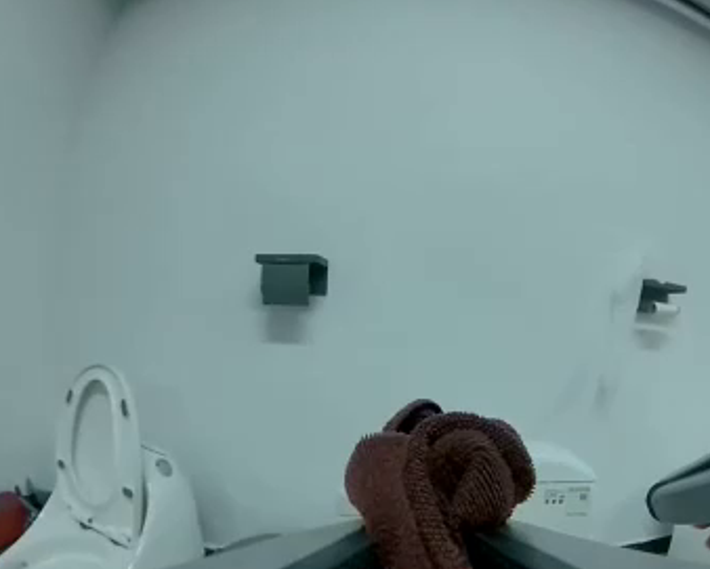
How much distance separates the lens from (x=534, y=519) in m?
0.48

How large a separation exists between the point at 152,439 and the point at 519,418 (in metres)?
1.26

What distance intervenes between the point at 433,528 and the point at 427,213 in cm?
92.3

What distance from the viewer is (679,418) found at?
0.71 metres

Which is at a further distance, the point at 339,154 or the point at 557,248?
the point at 339,154

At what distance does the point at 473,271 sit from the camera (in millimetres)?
890

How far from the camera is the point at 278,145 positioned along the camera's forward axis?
1.02 metres

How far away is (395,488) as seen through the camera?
0.263 ft

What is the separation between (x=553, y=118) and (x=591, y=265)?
505 millimetres

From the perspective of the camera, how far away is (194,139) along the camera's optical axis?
3.533ft

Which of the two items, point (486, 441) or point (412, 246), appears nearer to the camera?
point (486, 441)

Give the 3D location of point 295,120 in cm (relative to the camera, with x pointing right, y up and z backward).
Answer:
(-20.0, 52.7, -102.5)

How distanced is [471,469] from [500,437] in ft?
0.05

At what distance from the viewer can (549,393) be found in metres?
0.81

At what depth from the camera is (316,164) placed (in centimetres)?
99.6

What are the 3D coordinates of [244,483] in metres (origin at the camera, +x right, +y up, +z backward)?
(-0.396, -0.636, -0.916)

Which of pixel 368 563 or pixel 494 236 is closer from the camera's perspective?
pixel 368 563

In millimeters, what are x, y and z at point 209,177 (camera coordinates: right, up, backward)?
(-479, 360, -1049)

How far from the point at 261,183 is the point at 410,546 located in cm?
107.1

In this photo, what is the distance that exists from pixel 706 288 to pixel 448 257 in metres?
1.01

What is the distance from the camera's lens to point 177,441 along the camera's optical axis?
3.162 feet
